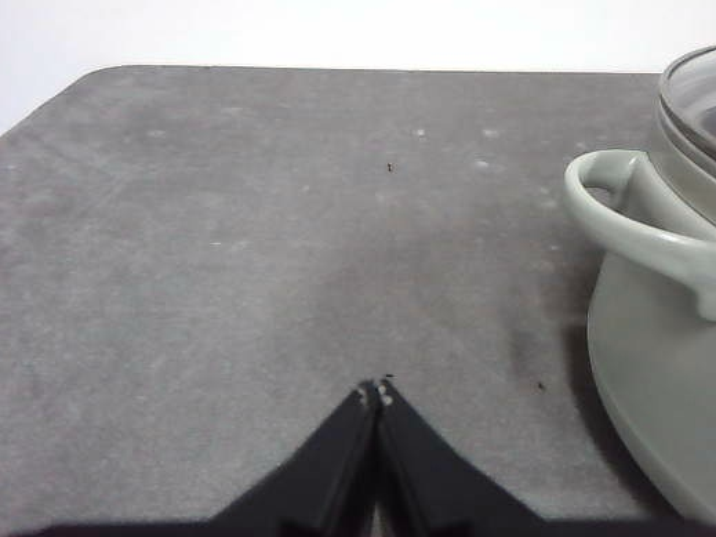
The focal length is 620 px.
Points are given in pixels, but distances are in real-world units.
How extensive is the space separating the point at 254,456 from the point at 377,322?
0.343 ft

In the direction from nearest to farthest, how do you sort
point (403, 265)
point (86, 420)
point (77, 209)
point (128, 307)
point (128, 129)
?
1. point (86, 420)
2. point (128, 307)
3. point (403, 265)
4. point (77, 209)
5. point (128, 129)

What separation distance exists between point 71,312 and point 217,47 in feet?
1.530

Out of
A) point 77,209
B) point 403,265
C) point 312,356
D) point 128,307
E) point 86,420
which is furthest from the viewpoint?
point 77,209

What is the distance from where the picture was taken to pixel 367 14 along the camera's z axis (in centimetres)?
70.0

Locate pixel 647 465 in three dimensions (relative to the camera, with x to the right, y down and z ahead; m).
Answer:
(0.106, 0.072, 0.227)

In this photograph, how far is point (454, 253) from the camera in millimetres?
399

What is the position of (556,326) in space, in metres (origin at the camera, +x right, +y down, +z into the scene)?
(0.107, 0.031, 0.336)

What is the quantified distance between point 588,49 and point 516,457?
598 mm

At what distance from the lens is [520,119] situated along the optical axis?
595 millimetres

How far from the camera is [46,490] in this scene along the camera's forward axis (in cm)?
25.3

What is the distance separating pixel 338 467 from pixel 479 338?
0.246 meters

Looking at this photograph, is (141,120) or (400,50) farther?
(400,50)

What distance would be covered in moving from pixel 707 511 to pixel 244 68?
660mm

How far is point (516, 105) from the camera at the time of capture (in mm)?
624

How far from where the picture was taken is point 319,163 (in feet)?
1.683

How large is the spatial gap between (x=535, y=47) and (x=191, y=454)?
62.5cm

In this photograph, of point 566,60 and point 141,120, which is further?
point 566,60

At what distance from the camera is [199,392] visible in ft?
0.976

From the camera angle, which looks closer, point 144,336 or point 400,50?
point 144,336

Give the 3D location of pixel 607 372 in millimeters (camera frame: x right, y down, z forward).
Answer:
(101, 42, 250)

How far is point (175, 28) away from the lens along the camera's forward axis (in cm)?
71.4

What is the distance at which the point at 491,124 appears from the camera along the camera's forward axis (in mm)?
581
